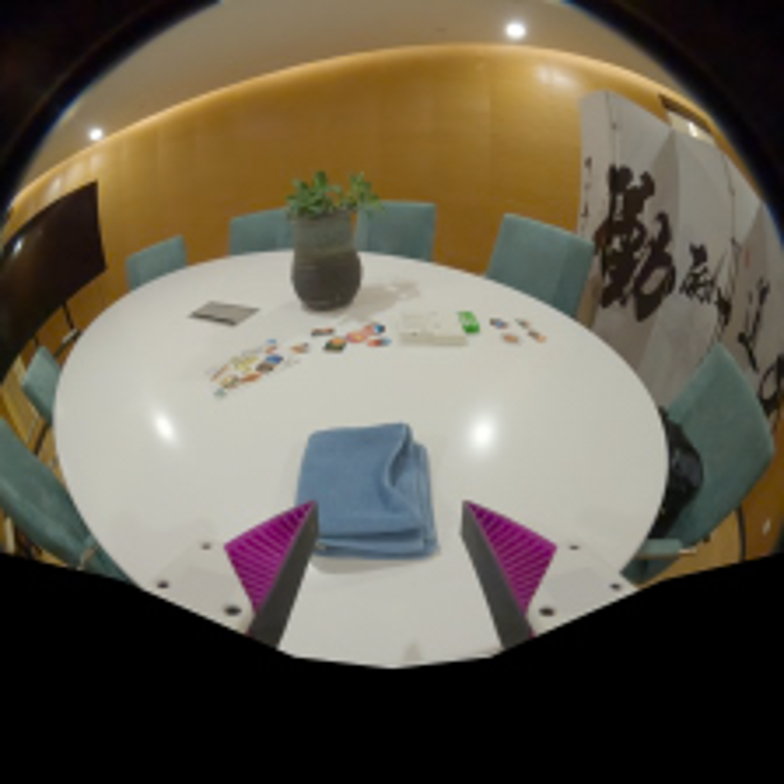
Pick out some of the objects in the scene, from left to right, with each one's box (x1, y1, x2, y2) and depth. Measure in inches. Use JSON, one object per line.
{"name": "gray notebook", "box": [192, 301, 259, 326], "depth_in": 34.8}
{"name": "teal chair", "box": [231, 210, 294, 256], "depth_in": 64.2}
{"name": "green plant", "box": [287, 172, 382, 217], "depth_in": 24.1}
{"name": "dark plant pot", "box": [290, 210, 360, 312], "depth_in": 28.8}
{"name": "folded blue towel", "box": [298, 424, 438, 560], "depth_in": 15.0}
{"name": "colorful sticker", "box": [326, 336, 346, 354], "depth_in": 27.8}
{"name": "teal chair", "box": [357, 203, 438, 262], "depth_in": 61.4}
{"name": "teal chair", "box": [486, 214, 595, 318], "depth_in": 45.1}

